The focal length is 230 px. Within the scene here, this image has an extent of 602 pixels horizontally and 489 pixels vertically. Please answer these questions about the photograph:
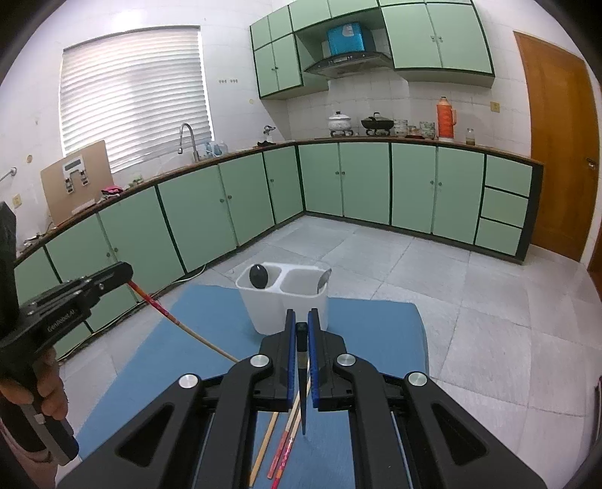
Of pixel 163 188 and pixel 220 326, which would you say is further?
pixel 163 188

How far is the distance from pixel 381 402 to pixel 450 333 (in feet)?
3.662

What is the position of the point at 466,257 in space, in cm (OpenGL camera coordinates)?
(119.9, -0.5, -136.7)

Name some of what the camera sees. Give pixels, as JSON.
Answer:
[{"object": "white utensil holder", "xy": [286, 305]}, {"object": "black chopstick", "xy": [302, 391]}, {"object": "red-tipped chopstick", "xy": [160, 308]}]

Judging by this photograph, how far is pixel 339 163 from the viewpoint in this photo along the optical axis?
1851 millimetres

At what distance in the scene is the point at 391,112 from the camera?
1767mm

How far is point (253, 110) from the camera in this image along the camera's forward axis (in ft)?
6.945

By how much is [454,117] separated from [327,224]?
1.459m

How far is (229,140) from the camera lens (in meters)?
2.039

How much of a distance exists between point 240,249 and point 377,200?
3.962 feet

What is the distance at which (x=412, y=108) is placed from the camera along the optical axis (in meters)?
1.616

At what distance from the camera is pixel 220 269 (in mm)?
1637

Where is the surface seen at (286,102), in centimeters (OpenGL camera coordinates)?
(-18.8, 191.2, -240.4)

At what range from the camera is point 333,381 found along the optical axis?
0.224 feet

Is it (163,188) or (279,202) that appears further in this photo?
(279,202)

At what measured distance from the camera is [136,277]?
1235 mm

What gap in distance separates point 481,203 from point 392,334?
1451mm

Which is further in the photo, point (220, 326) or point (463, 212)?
point (463, 212)
